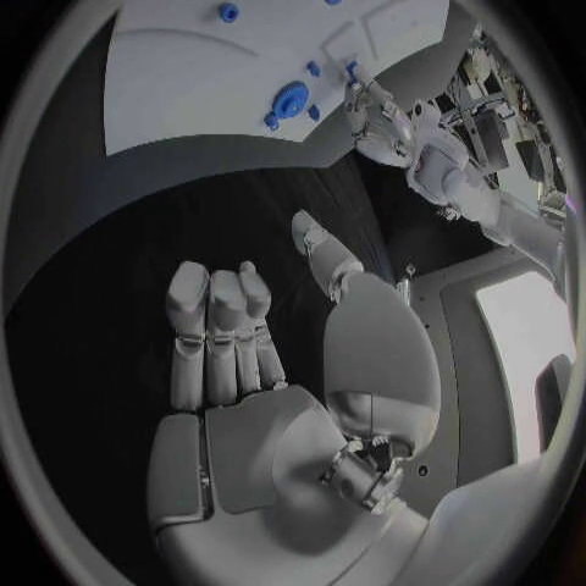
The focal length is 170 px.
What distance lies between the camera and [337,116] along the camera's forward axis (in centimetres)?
31.5

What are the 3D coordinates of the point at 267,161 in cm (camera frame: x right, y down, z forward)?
(-5.2, -27.5, 38.0)

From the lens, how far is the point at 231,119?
0.579 feet

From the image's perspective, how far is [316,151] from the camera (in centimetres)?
49.0

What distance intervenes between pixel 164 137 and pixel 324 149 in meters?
0.53

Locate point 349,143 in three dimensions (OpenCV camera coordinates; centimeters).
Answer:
(25.7, -49.8, 55.4)

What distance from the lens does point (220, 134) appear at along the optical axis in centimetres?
19.5

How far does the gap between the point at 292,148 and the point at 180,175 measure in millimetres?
295

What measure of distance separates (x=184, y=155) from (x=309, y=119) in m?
0.26

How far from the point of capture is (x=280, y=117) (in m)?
0.21

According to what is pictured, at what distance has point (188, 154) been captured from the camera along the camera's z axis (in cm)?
18.8

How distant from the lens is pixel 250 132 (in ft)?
0.74

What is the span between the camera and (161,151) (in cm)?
14.7

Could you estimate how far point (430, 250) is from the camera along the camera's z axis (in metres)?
2.45

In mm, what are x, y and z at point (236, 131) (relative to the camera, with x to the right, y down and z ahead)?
(-81, -203, 204)
